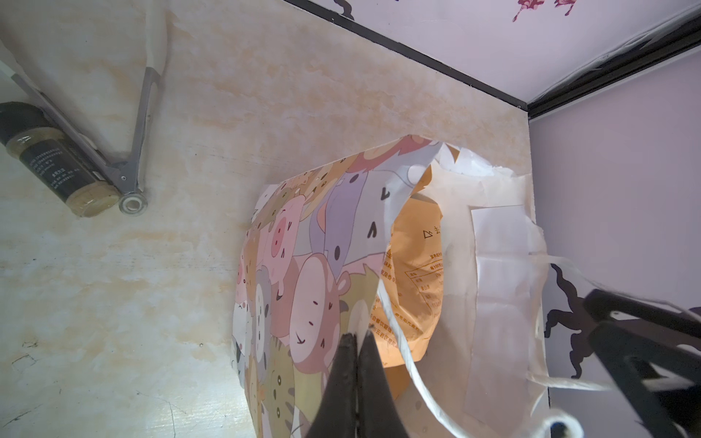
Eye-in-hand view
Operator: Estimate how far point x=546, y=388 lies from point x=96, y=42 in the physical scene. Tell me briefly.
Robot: distance from point x=96, y=42 to point x=546, y=388 is roughly 53.4 centimeters
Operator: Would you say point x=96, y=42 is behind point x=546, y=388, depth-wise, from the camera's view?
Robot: Yep.
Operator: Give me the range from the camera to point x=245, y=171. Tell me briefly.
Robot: The estimated depth of point x=245, y=171 from the camera is 33.3 centimeters.
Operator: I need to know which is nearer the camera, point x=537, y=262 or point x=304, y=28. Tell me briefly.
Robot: Comparing point x=537, y=262 and point x=304, y=28, the smaller distance from the camera belongs to point x=537, y=262.
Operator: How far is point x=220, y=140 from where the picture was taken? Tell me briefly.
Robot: Measured from the camera, point x=220, y=140 is 32.5 centimeters away.
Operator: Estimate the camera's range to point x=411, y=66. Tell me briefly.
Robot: From where the picture was taken, point x=411, y=66 is about 48.7 centimeters away.
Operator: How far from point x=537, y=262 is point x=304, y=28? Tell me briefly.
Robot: As the crow flies, point x=304, y=28 to point x=537, y=262 is 43.9 centimeters.
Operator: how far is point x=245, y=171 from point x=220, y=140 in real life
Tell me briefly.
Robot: As the crow flies, point x=220, y=140 to point x=245, y=171 is 4.8 centimeters.
